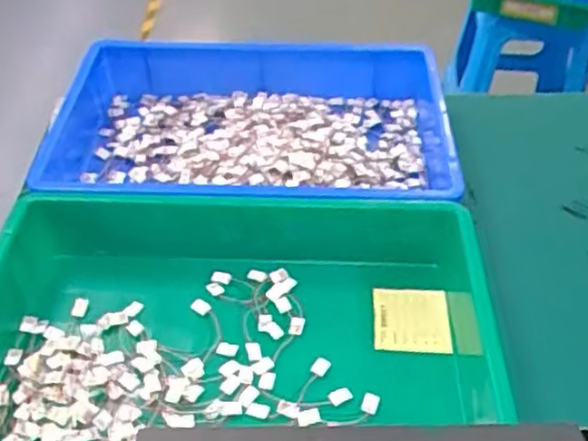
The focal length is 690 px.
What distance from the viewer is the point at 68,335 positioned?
2.054ft

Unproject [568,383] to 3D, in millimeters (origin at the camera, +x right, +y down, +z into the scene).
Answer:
(425, 252, 1073)

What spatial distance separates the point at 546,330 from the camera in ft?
3.504

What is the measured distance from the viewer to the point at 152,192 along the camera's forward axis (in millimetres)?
667

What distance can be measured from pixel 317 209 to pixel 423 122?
0.271 metres

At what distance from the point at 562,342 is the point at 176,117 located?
67.8 centimetres

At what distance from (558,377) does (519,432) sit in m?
0.672

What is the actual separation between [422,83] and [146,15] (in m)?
1.747

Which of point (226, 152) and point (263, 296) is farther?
point (226, 152)

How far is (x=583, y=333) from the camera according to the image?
1.060m

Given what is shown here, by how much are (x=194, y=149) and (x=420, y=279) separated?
295 millimetres

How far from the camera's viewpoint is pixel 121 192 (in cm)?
66.4

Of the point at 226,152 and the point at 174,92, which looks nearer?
the point at 226,152

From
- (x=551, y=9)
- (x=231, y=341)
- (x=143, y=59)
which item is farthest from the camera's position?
(x=551, y=9)

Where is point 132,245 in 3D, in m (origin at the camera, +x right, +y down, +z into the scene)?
(-0.160, 0.025, 0.681)

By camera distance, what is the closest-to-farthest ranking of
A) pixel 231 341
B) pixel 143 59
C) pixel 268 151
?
1. pixel 231 341
2. pixel 268 151
3. pixel 143 59

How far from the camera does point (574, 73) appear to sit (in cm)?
214.3

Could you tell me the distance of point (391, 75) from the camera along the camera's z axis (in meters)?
0.847

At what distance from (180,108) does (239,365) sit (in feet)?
1.220

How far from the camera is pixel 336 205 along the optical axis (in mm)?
663

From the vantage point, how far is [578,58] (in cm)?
206.9

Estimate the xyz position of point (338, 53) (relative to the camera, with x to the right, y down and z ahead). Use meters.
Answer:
(0.052, -0.197, 0.815)

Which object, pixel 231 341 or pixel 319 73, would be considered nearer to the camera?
pixel 231 341
